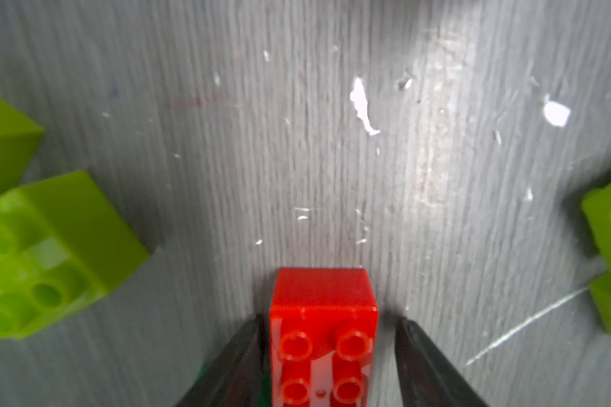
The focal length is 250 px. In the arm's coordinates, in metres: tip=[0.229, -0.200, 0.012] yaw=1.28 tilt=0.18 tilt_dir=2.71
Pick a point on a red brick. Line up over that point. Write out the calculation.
Red brick: at (322, 348)
Where the gripper would land: (325, 336)
Gap right in the picture ≈ -0.001 m
Gap up in the picture ≈ 0.015 m (measured parallel to the ground, though from here the point appears below the landing spot)
Picture right, in the arm's axes = (cos(yaw), sin(yaw)) = (cos(1.28), sin(1.28)) = (0.287, 0.958)
Picture up, in the arm's axes = (-sin(yaw), cos(yaw)) = (-0.958, 0.287)
Move = gap right × picture right + gap up × picture up = -0.001 × (0.287, 0.958) + 0.015 × (-0.958, 0.287) = (-0.015, 0.003) m
New position = tip + move = (0.229, -0.200) + (-0.015, 0.003) = (0.214, -0.197) m
Distance to move = √((-0.015)² + 0.003²) = 0.015 m
Lined up already (within 0.02 m)? 0.015 < 0.02, so yes
